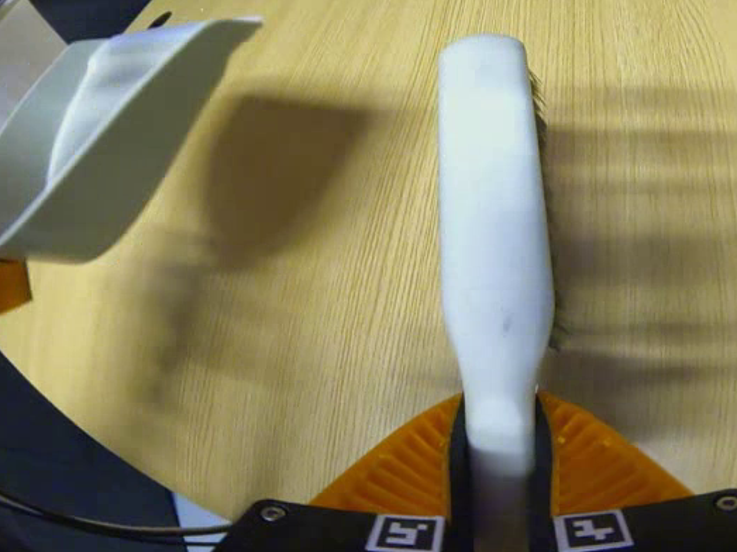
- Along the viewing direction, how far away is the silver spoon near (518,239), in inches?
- This image doesn't seem to have a silver spoon in it.
- Point to the small broom.
- (495,217)
